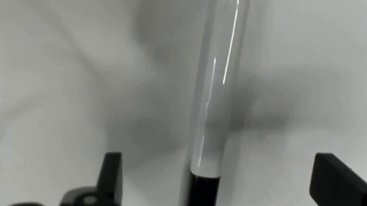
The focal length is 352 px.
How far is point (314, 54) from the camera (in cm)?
20.6
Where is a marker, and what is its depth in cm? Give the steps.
Location: (215, 105)
Opposite edges: (193, 101), (231, 107)
Apparent span = √((231 - 193)² + (107 - 101)²) = 38 px
True span ≈ 2.2 cm
Distance from the camera = focal length · true span / apparent span = 352 · 2.2 / 38 = 20.4 cm
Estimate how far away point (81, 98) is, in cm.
21.3
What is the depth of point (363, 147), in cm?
22.1
